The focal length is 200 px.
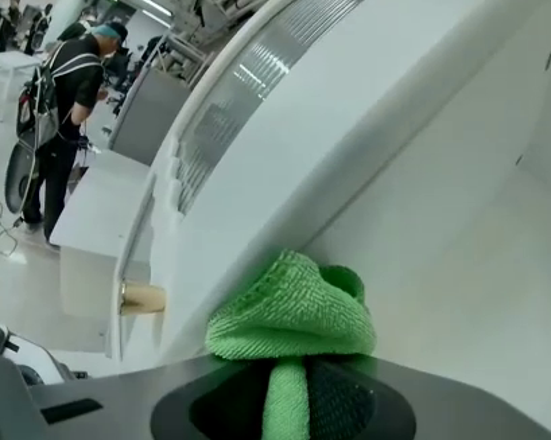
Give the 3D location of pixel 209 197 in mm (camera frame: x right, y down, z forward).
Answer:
(-38, -14, 116)

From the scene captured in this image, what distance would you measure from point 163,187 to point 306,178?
138 millimetres

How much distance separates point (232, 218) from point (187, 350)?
87 mm

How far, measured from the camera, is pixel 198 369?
64 millimetres

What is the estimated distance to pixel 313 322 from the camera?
0.288 ft

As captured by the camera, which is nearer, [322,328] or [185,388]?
[185,388]

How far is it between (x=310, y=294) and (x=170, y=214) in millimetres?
113

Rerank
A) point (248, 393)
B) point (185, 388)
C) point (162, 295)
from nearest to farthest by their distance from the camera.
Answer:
1. point (185, 388)
2. point (248, 393)
3. point (162, 295)

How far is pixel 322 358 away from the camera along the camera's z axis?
80mm

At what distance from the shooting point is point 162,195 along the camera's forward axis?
156 millimetres

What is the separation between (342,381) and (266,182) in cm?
8.9

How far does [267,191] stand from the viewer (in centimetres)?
8.9

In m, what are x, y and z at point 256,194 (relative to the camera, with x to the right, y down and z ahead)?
(-0.009, -0.012, 0.094)

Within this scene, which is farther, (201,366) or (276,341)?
(276,341)

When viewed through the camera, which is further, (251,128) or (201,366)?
(251,128)

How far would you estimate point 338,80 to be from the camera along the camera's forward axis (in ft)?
0.216

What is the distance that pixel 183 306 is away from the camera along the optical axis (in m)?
0.105

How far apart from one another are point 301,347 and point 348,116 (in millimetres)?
99

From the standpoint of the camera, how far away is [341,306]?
9.0 cm

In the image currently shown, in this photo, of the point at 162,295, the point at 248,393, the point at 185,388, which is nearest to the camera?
the point at 185,388

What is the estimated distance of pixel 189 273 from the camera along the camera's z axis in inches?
4.30

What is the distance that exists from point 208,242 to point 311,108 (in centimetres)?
8.1

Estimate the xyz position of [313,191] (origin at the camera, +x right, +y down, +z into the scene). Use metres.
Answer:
(0.015, -0.011, 0.080)
